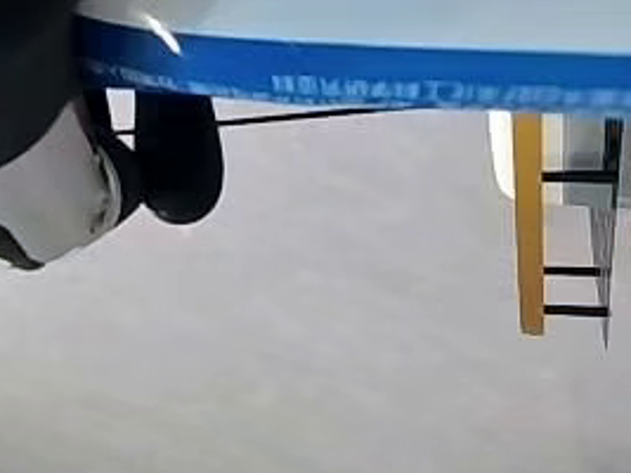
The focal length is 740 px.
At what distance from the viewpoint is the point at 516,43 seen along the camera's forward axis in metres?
0.079

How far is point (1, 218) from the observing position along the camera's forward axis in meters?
0.108

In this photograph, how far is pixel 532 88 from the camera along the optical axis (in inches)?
3.17

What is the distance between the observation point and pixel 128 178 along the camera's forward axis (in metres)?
0.138

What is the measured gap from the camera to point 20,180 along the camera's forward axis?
0.101m
